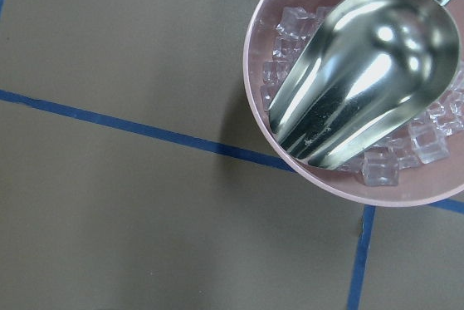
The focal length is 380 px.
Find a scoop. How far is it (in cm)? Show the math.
Location: (382, 56)
Endpoints: (340, 2), (416, 114)
Span in the image = √((416 - 340)² + (114 - 2)²) = 135 px
True span ≈ 9.8 cm
Distance = focal length × true span / span in the image = 380 × 9.8 / 135 = 27.6 cm
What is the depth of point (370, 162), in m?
0.31
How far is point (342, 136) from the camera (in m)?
0.29
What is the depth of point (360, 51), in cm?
27.4
